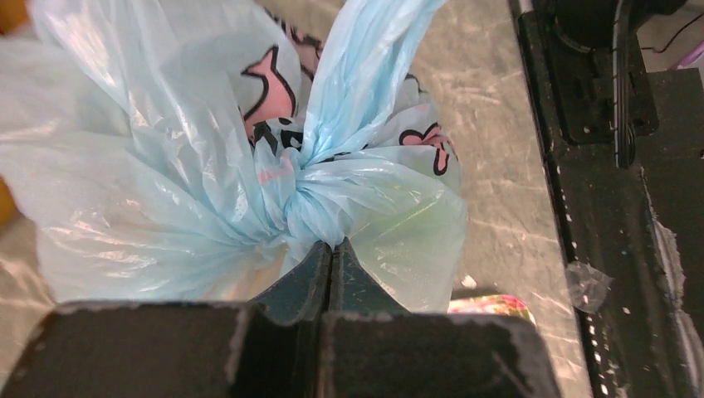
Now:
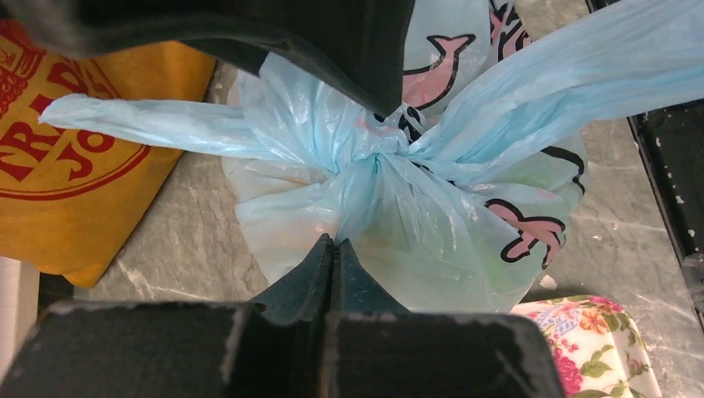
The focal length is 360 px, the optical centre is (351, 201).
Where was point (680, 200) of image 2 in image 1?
[569, 218]
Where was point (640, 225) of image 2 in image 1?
[540, 236]
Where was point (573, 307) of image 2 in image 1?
[488, 304]
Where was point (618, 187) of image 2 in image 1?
[528, 204]
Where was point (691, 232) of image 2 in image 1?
[573, 244]
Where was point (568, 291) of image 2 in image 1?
[484, 290]
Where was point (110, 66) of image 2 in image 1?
out of view
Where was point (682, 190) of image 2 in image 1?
[571, 210]
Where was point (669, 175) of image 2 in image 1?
[563, 197]
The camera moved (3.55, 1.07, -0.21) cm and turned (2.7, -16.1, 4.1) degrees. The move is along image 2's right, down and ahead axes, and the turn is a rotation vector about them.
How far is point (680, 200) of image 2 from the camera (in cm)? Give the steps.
Same point in image 1: (569, 218)
Lens distortion: small
With the camera's turn undone = (569, 218) rotated by (-2.7, 16.1, -4.1) degrees = (744, 218)
Shift in x = 744 − 680 = 64 px
Pixels from centre = 744 − 351 = 393 px
Depth = (focal length × move right − pixels from centre × move ahead) / shift = (360 × 3.55 − 393 × (-0.21)) / 64 = (1278 − (-82.53)) / 64 = 1360.53 / 64 = 21.3 cm
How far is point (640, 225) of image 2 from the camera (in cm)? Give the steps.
Same point in image 1: (540, 236)
Lens distortion: small
With the camera's turn undone = (540, 236) rotated by (-2.7, 16.1, -4.1) degrees = (701, 242)
Shift in x = 701 − 640 = 61 px
Pixels from centre = 701 − 351 = 350 px
Depth = (focal length × move right − pixels from centre × move ahead) / shift = (360 × 3.55 − 350 × (-0.21)) / 61 = (1278 − (-73.5)) / 61 = 1351.5 / 61 = 22.2 cm
